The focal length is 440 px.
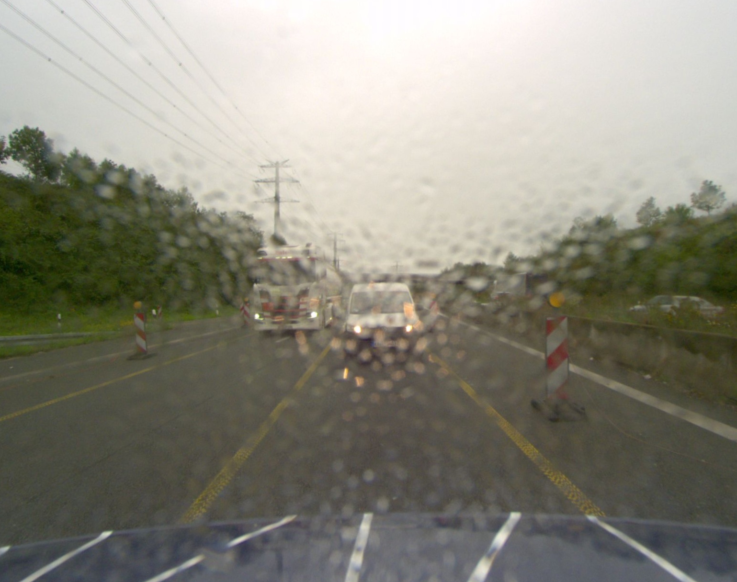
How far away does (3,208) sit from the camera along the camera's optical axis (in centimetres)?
2657

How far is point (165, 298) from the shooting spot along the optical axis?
36293 mm

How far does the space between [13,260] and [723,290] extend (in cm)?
6028

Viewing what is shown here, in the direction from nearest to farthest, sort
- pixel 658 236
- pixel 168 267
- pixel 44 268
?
pixel 44 268 < pixel 168 267 < pixel 658 236

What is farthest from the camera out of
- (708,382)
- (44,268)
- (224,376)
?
(44,268)

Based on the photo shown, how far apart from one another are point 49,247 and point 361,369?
2937 centimetres

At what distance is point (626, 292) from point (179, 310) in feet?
178

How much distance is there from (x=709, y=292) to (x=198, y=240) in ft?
185

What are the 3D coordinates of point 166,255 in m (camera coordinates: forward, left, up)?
(38.93, 18.05, 3.15)

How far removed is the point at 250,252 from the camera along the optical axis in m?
73.5

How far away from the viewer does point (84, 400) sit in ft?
23.9

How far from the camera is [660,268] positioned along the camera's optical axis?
51789mm

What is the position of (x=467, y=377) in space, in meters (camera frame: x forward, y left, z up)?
(8.30, -1.88, -1.65)

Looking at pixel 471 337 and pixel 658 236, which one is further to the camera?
pixel 658 236

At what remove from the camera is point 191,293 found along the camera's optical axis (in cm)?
3984

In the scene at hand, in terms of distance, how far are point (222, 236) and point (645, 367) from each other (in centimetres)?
5422

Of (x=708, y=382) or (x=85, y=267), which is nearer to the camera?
(x=708, y=382)

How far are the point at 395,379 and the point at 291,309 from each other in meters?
8.32

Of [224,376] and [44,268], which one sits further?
[44,268]

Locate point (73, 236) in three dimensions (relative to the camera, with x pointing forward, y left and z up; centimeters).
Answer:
(3091, 2099, 384)

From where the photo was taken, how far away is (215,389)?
7803 mm

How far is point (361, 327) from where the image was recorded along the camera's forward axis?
382 inches

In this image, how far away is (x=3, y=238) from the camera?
2566cm
